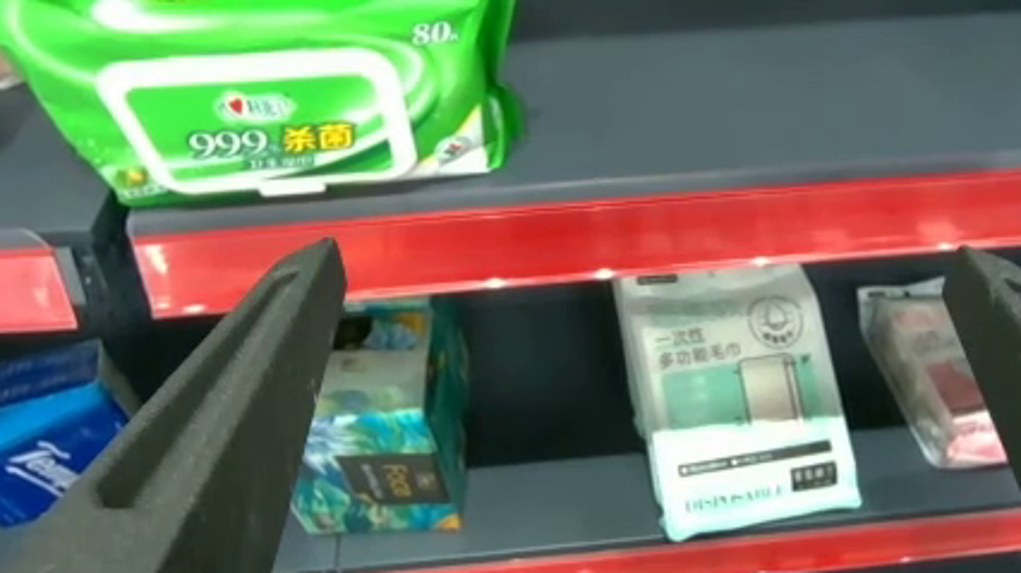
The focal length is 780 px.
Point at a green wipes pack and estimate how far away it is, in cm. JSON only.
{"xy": [248, 39], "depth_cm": 30.0}
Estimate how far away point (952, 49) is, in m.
0.449
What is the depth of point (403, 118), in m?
0.333
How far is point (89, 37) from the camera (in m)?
0.296
